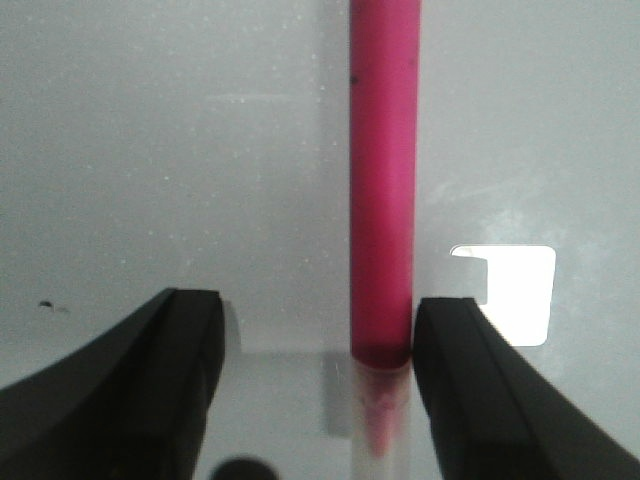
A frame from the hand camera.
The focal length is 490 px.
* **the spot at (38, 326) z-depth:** 12.4 centimetres
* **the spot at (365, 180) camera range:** 10.8 centimetres
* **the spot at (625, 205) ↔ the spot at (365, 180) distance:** 7.1 centimetres
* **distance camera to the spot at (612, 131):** 12.3 centimetres
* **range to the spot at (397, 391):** 12.1 centimetres
